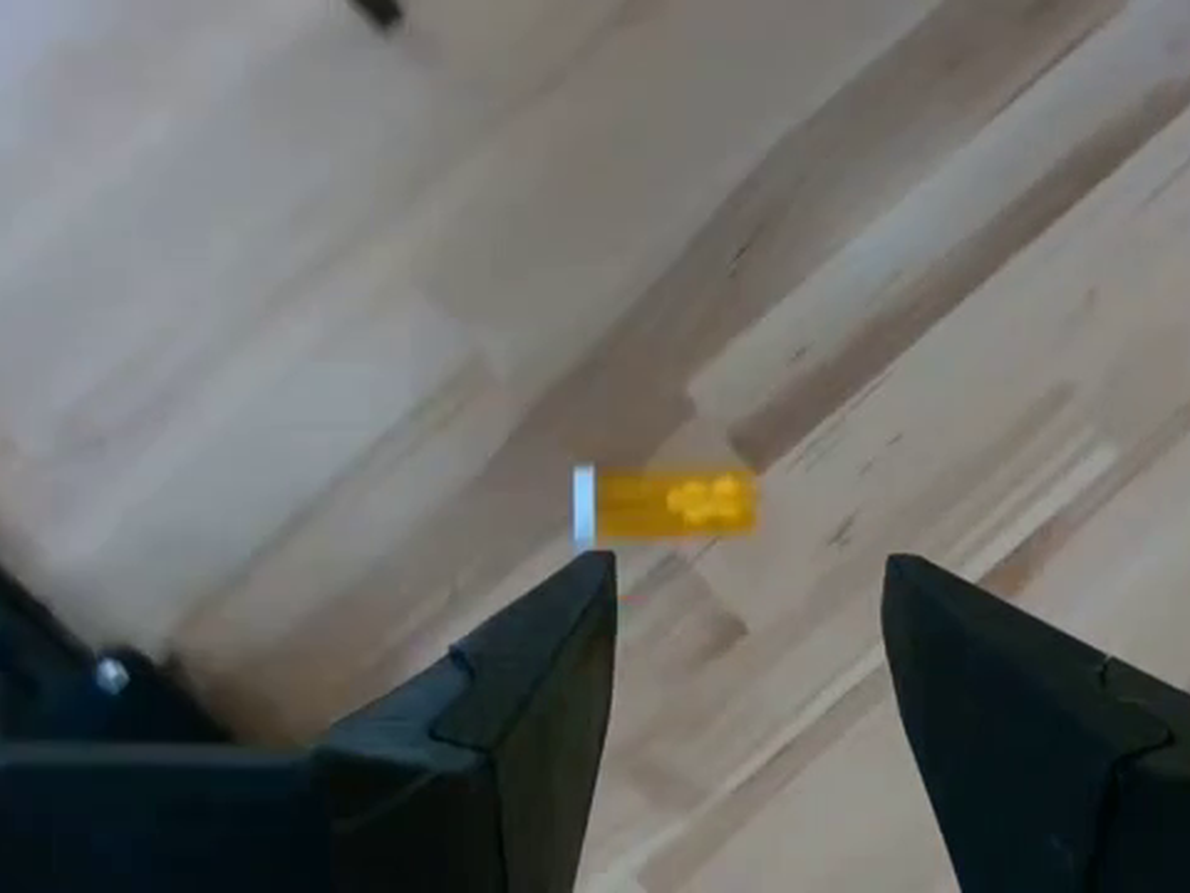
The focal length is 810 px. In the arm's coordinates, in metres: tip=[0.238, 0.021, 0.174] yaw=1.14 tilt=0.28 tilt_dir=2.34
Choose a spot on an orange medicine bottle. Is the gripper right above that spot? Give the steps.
Orange medicine bottle: pixel (668, 504)
Where the gripper would land: (668, 463)
Gap right in the picture ≈ -0.001 m
Gap up in the picture ≈ -0.015 m
Picture right, in the arm's axes = (cos(yaw), sin(yaw)) = (cos(1.14), sin(1.14)) = (0.418, 0.909)
Picture up, in the arm's axes = (-sin(yaw), cos(yaw)) = (-0.909, 0.418)
Move = gap right × picture right + gap up × picture up = -0.001 × (0.418, 0.909) + (-0.015) × (-0.909, 0.418) = (0.013, -0.007) m
Goal = tip + move = (0.238, 0.021) + (0.013, -0.007) = (0.251, 0.014) m
Length of the move = √(0.013² + (-0.007)²) = 0.015 m
Lined up (within 0.02 m)? 0.015 < 0.02, so yes
